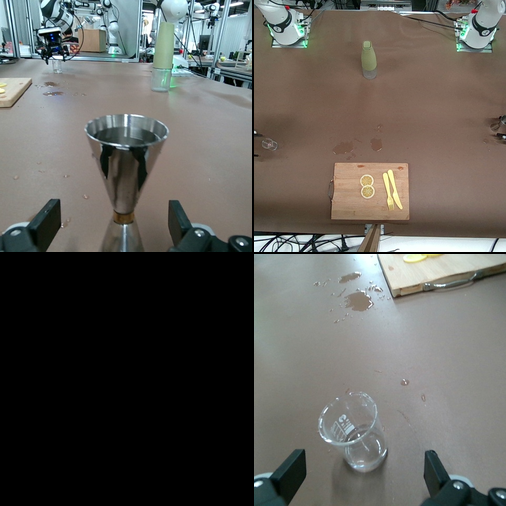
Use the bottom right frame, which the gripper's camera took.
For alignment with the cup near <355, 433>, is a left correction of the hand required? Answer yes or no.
Yes.

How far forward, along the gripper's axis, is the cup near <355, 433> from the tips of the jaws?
4.8 centimetres.

